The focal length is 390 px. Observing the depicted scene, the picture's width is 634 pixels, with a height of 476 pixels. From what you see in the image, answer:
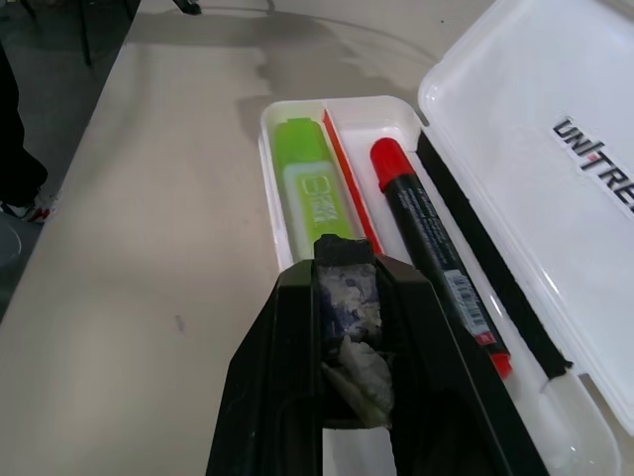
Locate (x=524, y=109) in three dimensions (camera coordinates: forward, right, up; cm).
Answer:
(18.9, 10.4, 6.2)

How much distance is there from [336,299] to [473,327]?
8.1 cm

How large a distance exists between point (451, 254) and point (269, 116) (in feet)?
0.41

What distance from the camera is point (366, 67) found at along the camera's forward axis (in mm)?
290

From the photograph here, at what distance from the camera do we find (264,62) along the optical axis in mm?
286

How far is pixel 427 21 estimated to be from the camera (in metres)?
0.35

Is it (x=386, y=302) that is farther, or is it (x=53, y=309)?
(x=53, y=309)

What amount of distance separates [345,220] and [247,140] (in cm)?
9.3

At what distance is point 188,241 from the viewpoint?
0.18 metres

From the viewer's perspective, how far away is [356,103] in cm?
22.8

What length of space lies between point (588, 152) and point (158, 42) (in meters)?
0.29

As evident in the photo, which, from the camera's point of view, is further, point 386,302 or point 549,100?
point 549,100

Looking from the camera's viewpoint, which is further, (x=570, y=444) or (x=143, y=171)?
(x=143, y=171)

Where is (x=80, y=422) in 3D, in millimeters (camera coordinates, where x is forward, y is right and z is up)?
(130, -78, -62)

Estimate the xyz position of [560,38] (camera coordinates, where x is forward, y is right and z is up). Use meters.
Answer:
(0.181, 0.116, 0.093)

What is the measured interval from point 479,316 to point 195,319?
108 mm

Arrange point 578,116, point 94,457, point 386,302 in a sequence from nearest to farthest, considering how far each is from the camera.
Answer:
point 386,302 → point 94,457 → point 578,116

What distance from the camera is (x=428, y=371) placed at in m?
0.06

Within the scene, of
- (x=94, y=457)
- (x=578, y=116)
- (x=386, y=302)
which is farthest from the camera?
(x=578, y=116)

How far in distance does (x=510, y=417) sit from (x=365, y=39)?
32.5 centimetres

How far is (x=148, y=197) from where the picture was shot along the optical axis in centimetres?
19.8

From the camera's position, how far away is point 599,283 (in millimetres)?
149

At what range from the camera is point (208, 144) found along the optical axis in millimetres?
226
